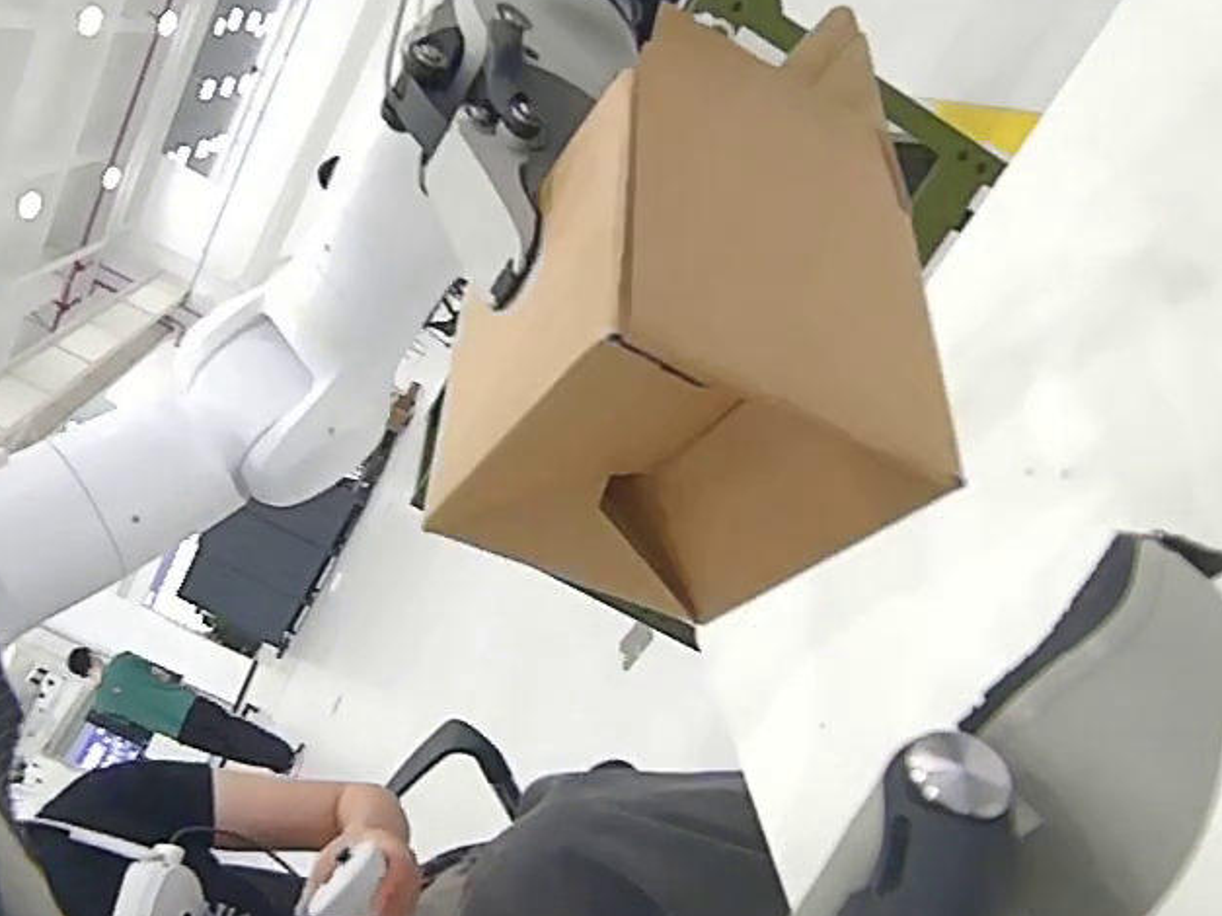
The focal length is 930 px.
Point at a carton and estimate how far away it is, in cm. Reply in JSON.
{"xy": [710, 394], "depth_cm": 17.9}
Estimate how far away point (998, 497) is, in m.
0.455
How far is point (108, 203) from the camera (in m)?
5.938
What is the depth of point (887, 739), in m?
0.460
